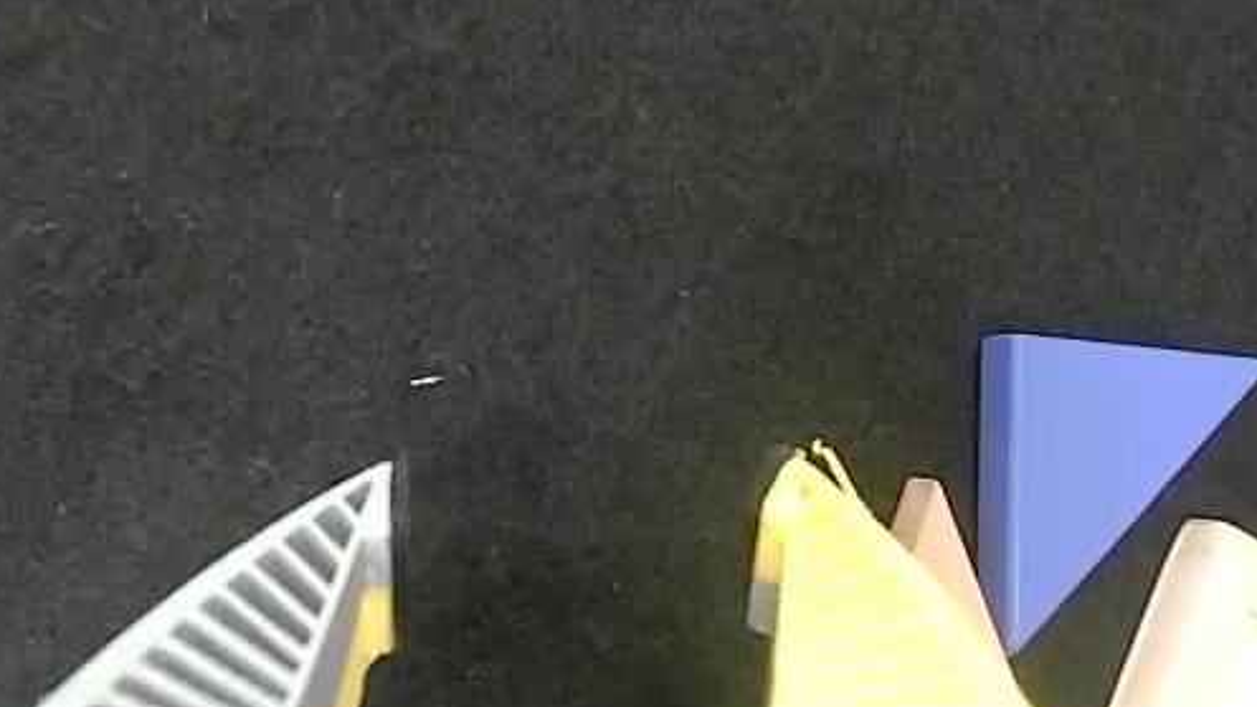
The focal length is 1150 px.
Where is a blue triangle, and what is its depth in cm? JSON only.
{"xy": [1088, 439], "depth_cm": 17.2}
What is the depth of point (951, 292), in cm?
17.7
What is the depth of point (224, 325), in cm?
15.2
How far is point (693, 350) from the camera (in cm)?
16.7
